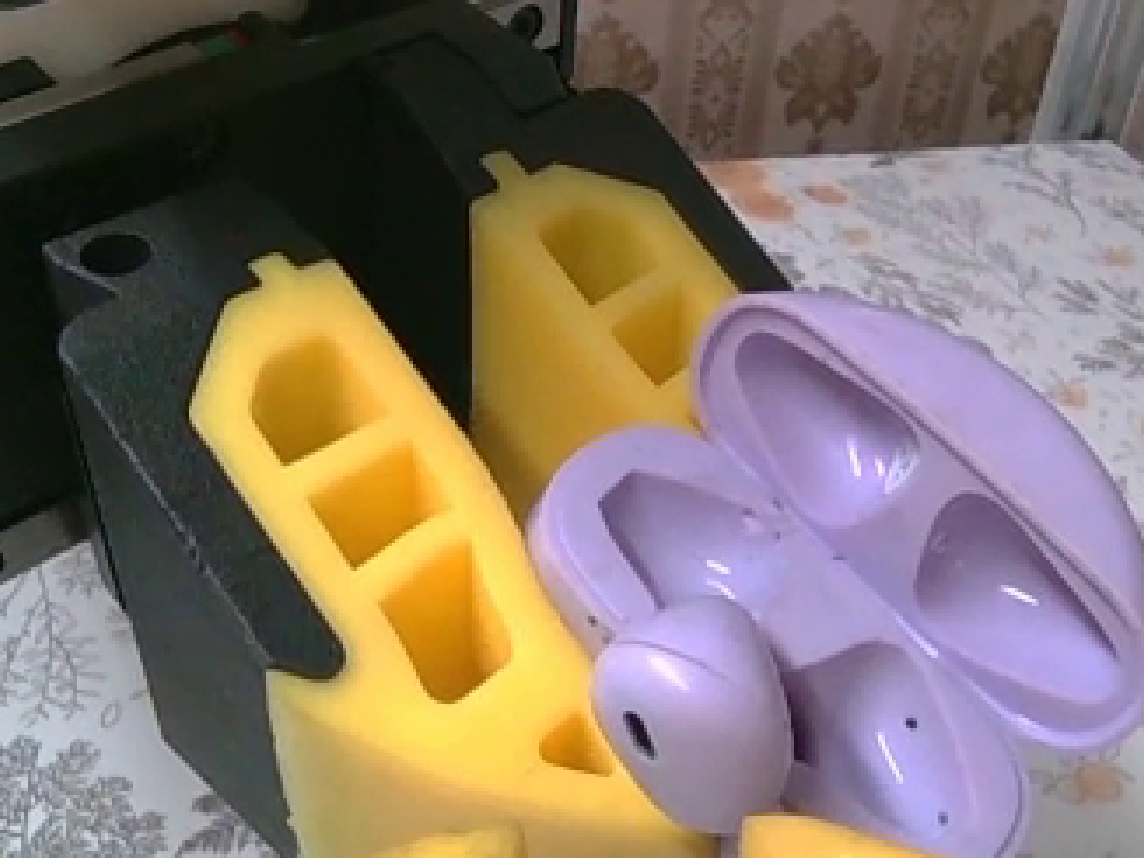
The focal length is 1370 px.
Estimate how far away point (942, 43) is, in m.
0.828
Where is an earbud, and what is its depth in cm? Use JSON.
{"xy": [690, 698], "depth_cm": 9.4}
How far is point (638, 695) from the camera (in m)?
0.095
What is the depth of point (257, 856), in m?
0.349
